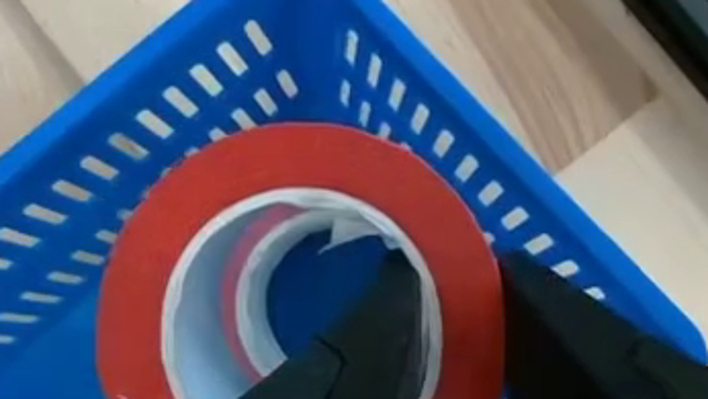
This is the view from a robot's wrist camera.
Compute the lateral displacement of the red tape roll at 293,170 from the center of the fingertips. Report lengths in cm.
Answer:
left: 2.8 cm
